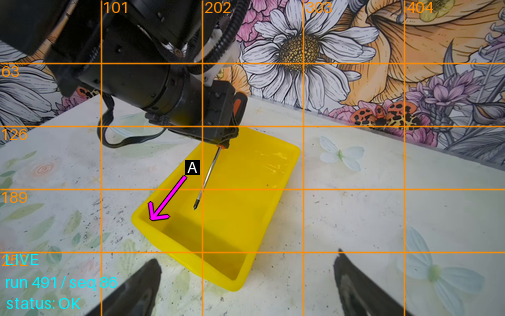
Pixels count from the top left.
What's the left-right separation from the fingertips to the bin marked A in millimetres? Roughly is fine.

My estimate is 146 millimetres left.

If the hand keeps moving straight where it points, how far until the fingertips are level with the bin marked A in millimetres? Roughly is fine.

Close to 152 millimetres.

